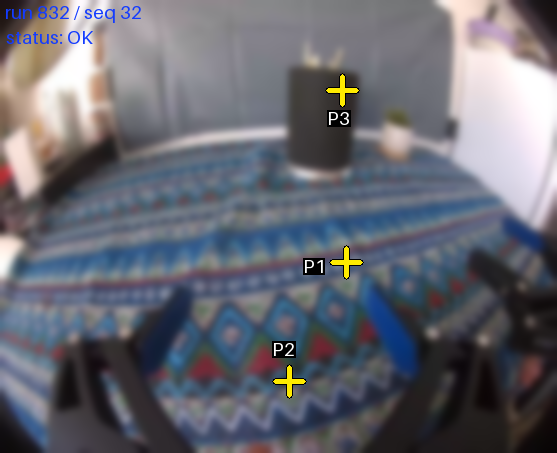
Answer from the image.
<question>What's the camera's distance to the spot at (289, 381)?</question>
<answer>approximately 104 millimeters</answer>
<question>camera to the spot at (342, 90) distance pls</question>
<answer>approximately 236 millimeters</answer>
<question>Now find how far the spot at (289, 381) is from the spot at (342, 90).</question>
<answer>approximately 313 millimeters</answer>
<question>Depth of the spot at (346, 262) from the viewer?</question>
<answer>approximately 180 millimeters</answer>
